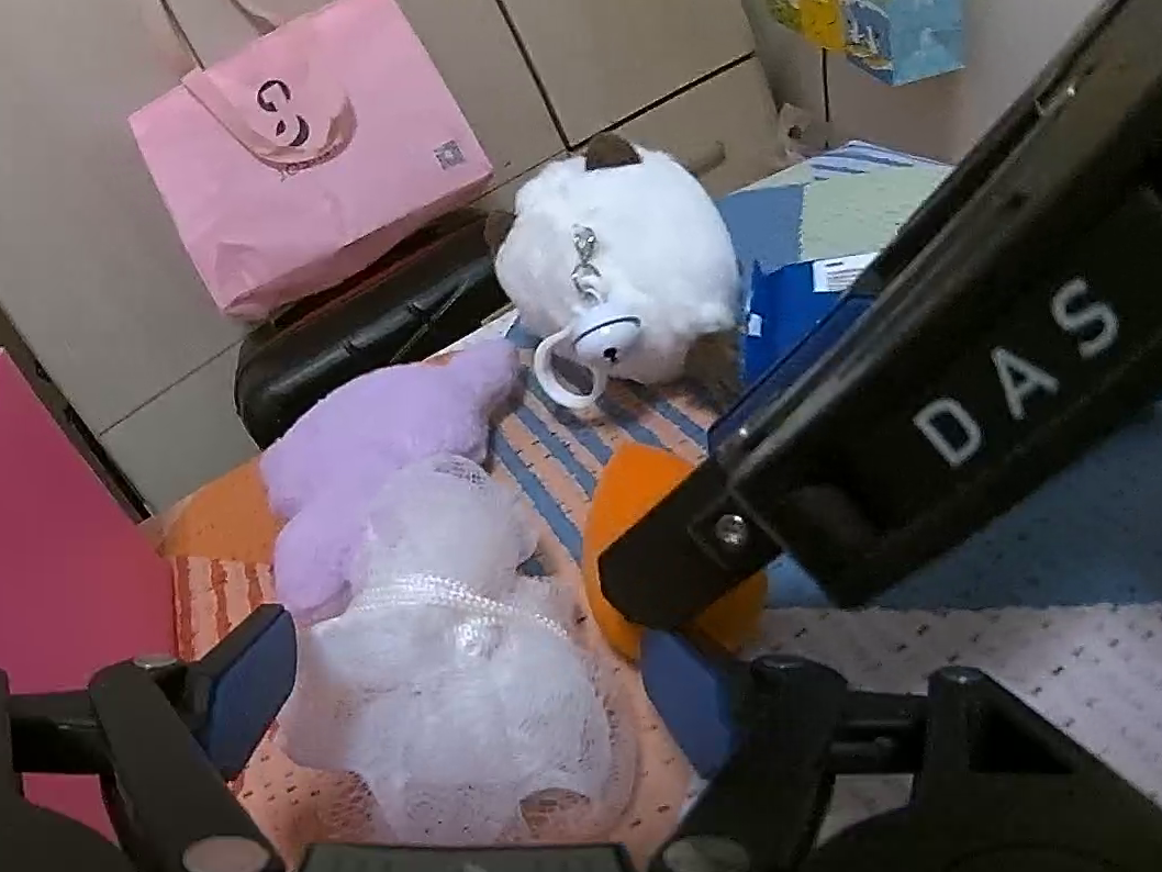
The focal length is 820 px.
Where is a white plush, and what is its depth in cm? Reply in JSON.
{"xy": [661, 259], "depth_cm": 23.1}
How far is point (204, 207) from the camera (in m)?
0.786
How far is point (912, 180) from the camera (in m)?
0.302
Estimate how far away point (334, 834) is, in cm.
17.6
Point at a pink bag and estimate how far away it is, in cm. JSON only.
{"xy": [301, 155], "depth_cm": 78.9}
